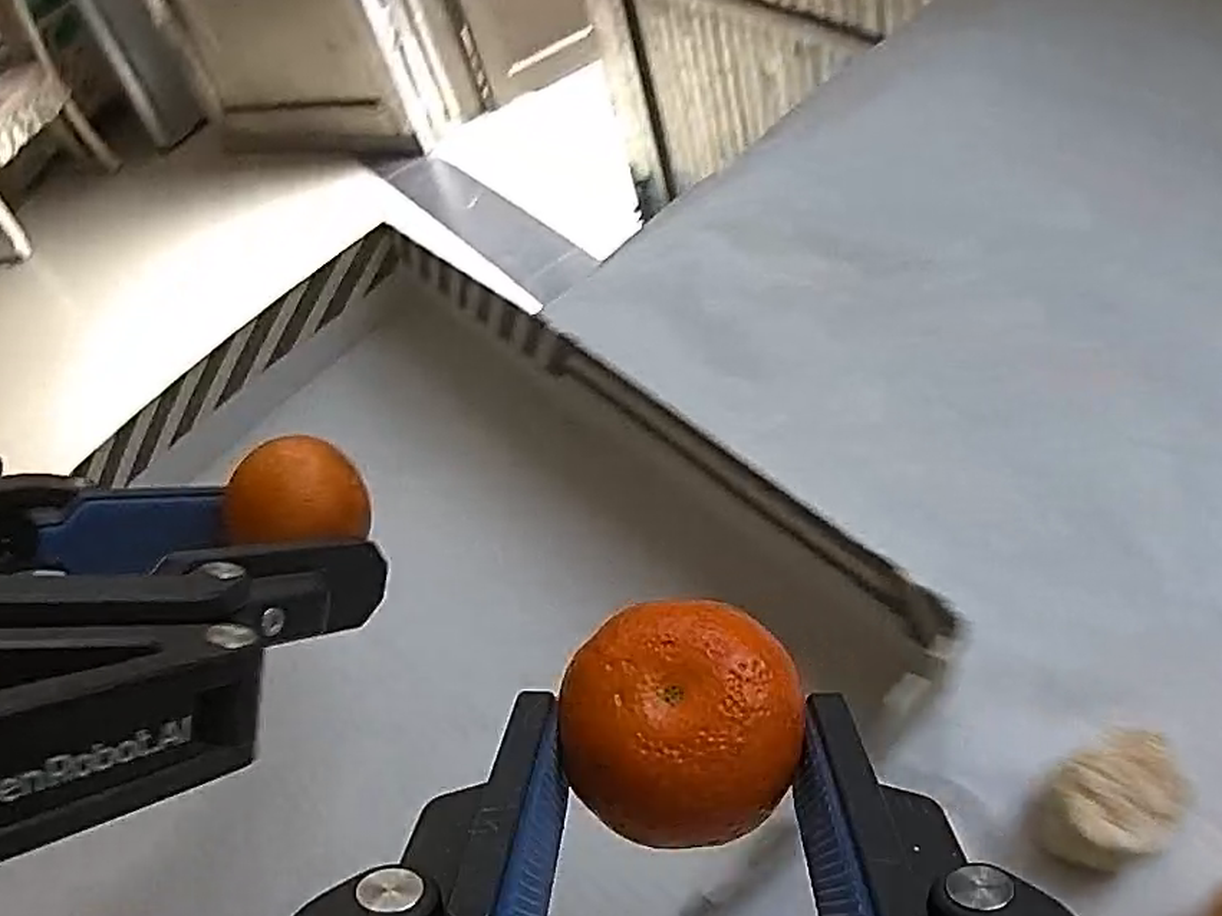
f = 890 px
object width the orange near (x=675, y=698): 0.03 m
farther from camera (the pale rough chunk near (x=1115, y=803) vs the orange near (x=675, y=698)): the pale rough chunk
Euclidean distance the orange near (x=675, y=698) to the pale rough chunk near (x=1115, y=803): 0.10 m
